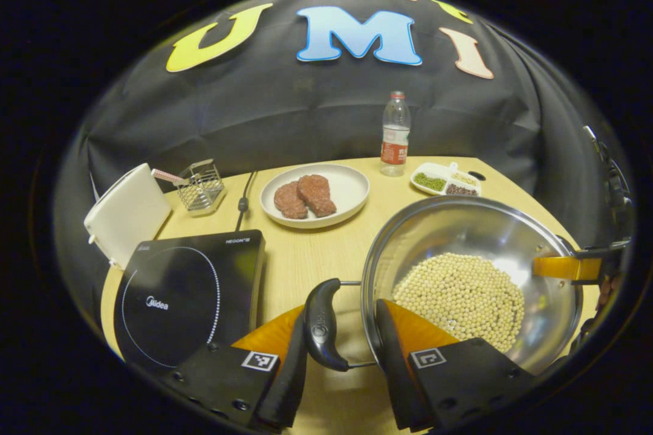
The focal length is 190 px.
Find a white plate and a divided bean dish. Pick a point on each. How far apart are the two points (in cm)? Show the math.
White plate: pixel (347, 181), depth ≈ 42.4 cm
Divided bean dish: pixel (447, 180), depth ≈ 40.2 cm
Gap in the image plane ≈ 24.0 cm
Depth gap = 42.4 - 40.2 = 2.2 cm
Straight-line distance = sqrt(gap in the image plane^2 + depth gap^2) = sqrt(24.0^2 + 2.2^2) = 24.1 cm
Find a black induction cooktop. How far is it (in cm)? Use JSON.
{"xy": [190, 296], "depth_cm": 15.4}
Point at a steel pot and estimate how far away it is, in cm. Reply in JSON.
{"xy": [468, 229], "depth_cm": 22.7}
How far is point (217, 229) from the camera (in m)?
0.33
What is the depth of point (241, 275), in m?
0.18
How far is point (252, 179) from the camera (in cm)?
48.6
